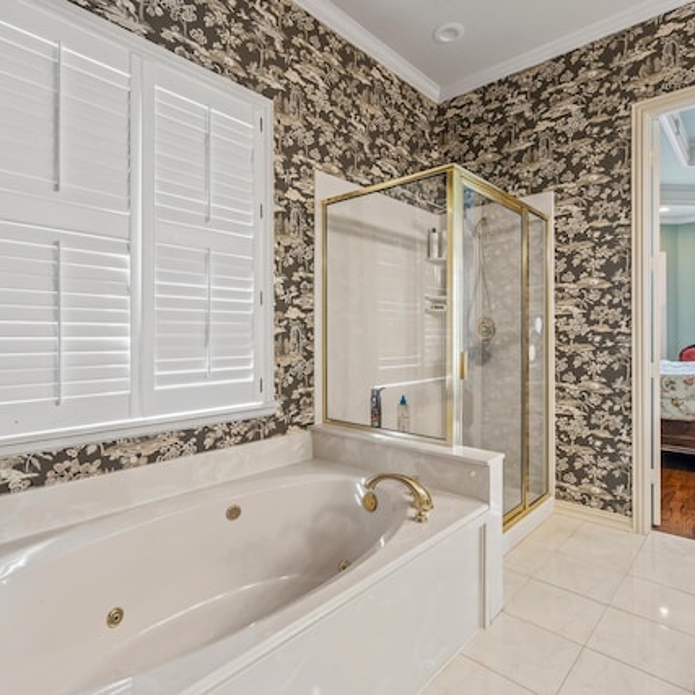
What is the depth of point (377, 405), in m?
2.40
